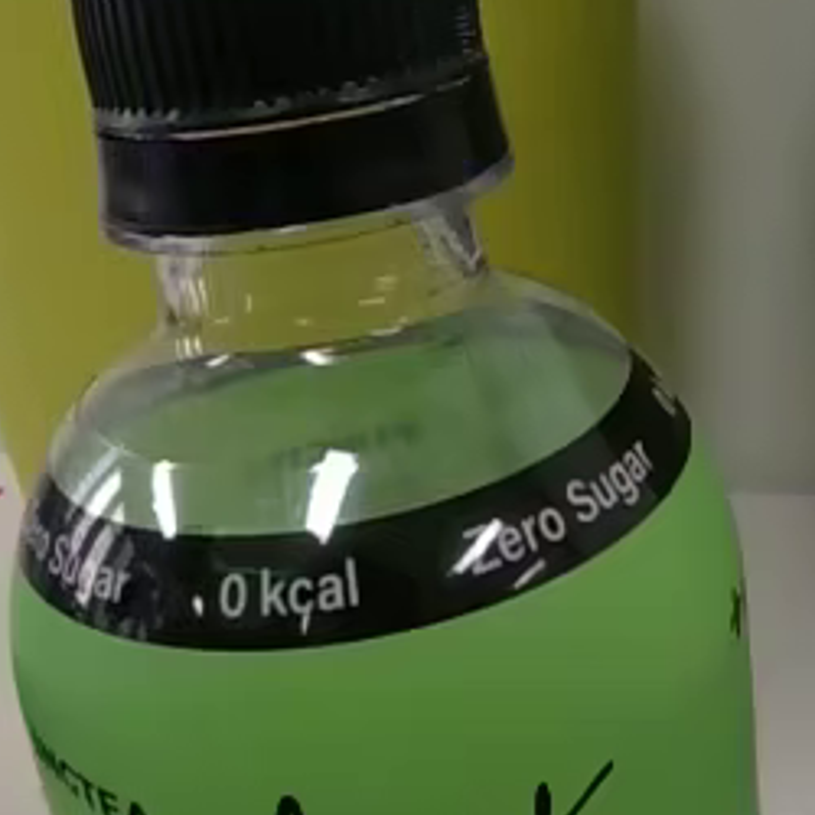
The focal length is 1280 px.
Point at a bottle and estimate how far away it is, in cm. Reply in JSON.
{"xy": [392, 741], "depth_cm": 8.1}
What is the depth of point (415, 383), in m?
0.089
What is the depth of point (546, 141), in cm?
26.5
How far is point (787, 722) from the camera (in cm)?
31.2
